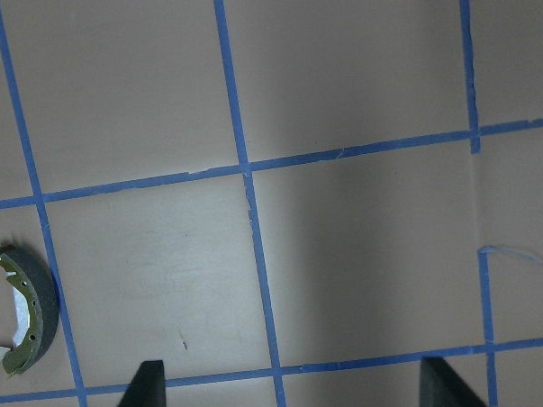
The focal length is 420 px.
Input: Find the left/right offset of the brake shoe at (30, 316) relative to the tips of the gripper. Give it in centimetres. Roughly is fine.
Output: Maybe 28 centimetres to the left.
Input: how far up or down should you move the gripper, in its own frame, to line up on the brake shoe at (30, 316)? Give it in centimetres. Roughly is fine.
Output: It's 9 centimetres down in the gripper's frame.
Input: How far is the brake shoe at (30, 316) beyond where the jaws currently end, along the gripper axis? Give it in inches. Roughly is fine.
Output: 12 inches or so.
